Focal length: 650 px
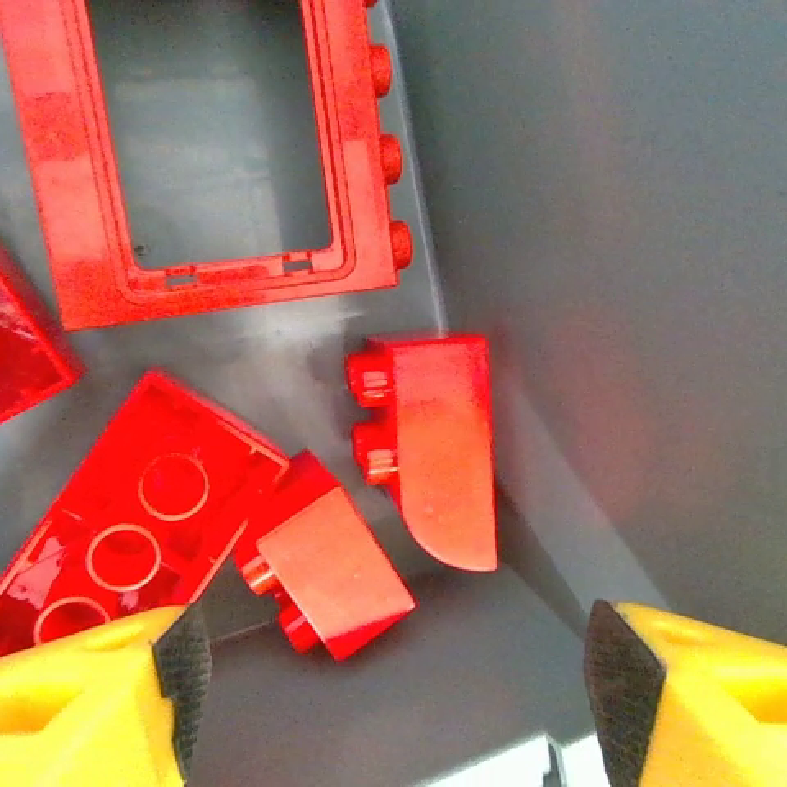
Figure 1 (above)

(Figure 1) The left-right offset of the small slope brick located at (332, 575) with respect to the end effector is 1.2 cm left.
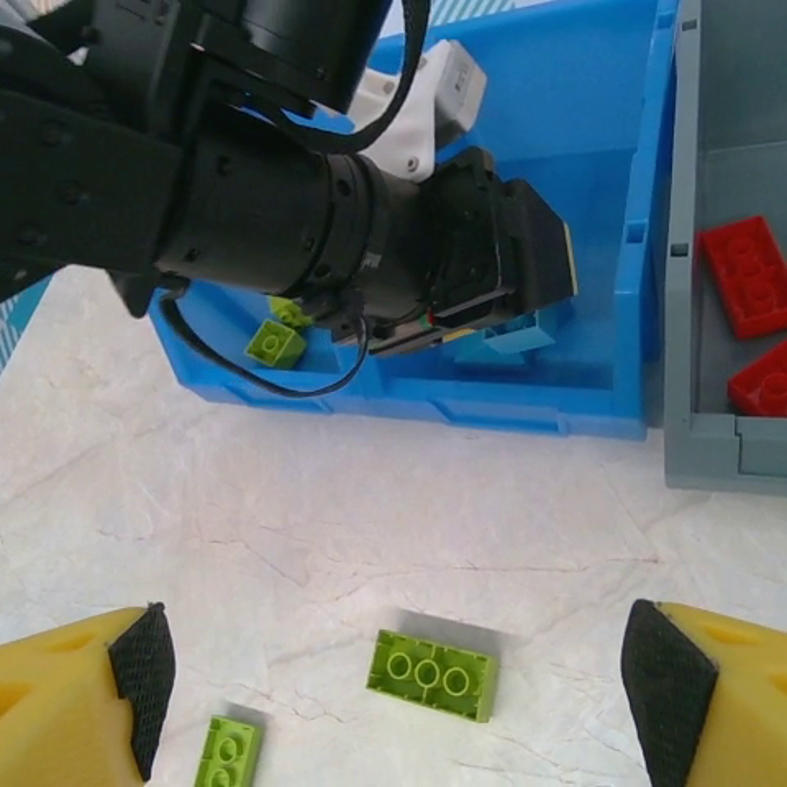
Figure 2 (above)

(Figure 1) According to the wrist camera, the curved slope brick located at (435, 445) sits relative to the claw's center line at 0.7 cm up.
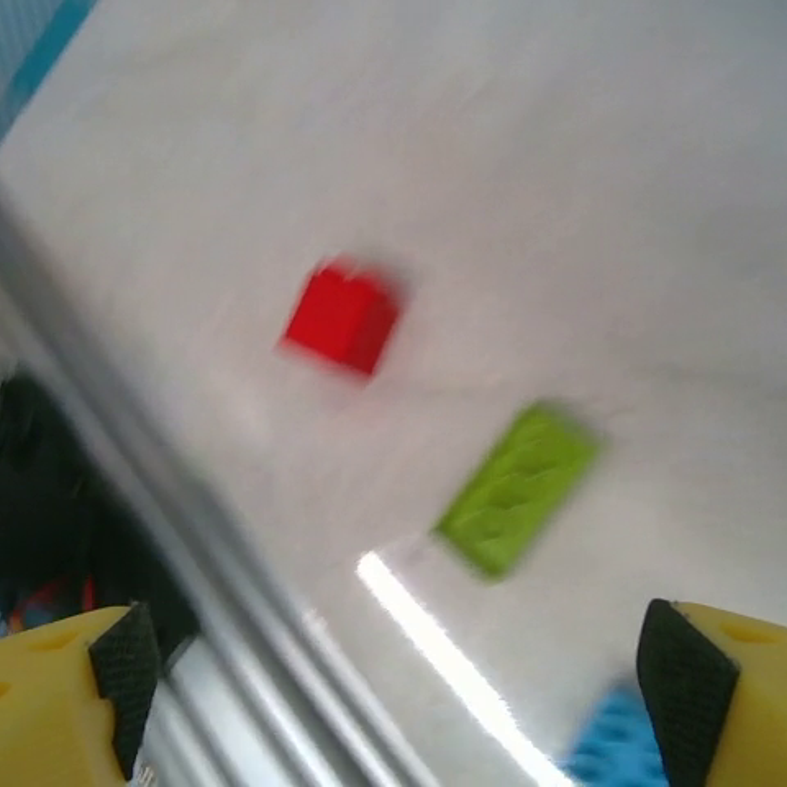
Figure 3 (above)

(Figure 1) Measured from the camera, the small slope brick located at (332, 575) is 12.3 cm away.
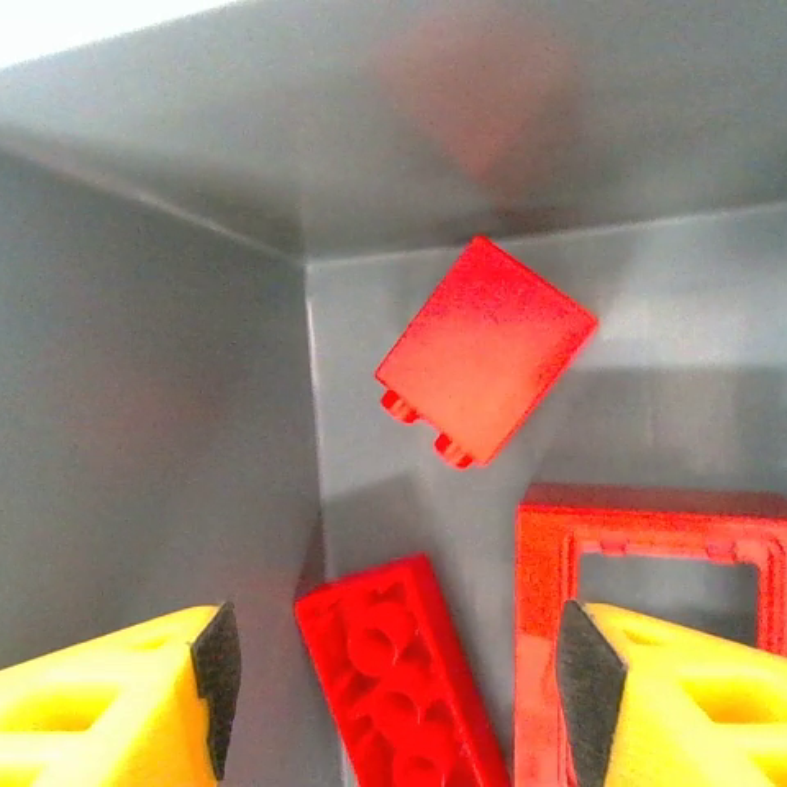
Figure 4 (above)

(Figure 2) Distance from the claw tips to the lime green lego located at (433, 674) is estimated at 26.5 cm.
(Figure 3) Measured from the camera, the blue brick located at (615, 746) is 20.2 cm away.
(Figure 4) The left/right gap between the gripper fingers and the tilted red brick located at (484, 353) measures 1.9 cm right.
